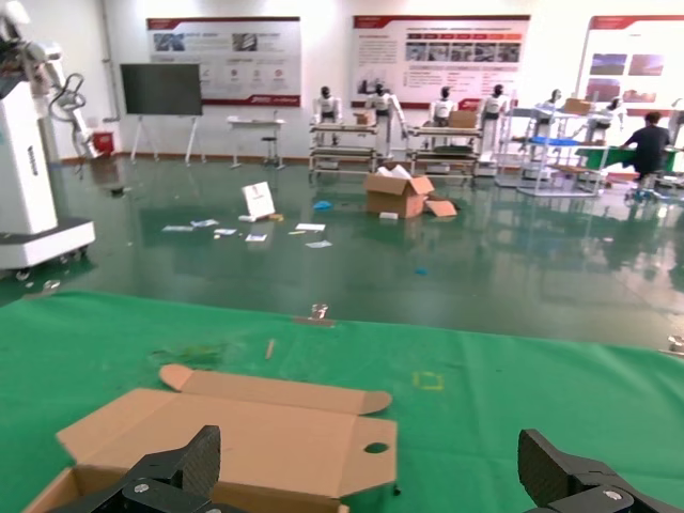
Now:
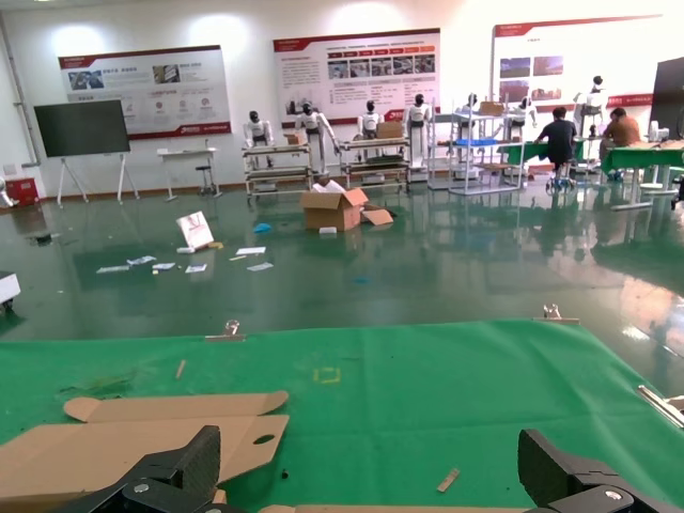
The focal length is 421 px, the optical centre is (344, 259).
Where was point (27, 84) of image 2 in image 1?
[116, 42]
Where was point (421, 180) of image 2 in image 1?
[488, 175]
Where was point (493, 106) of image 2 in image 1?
[579, 104]
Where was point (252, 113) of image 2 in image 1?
[324, 89]
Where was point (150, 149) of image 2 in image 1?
[221, 115]
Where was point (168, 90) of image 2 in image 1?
[244, 58]
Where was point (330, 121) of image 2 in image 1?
[401, 104]
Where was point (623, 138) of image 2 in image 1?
out of view
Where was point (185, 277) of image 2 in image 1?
[244, 245]
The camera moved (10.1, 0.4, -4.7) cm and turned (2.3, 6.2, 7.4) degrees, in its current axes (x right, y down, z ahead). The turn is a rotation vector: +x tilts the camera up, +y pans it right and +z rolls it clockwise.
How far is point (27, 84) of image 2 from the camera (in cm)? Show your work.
Match in image 1: (116, 42)
Lens distortion: small
With the camera's turn undone = (116, 42) rotated by (-2.3, -6.2, -7.4) degrees = (31, 84)
Parallax in x = 31 - 27 = 4 px, too small to triangulate
Depth by eye ≈ 619.3 cm
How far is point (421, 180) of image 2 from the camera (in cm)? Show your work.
Match in image 1: (488, 175)
Lens distortion: small
With the camera's turn undone = (488, 175) rotated by (-2.3, -6.2, -7.4) degrees = (428, 180)
Parallax in x = 428 - 421 = 7 px, too small to triangulate
Depth by eye ≈ 703.8 cm
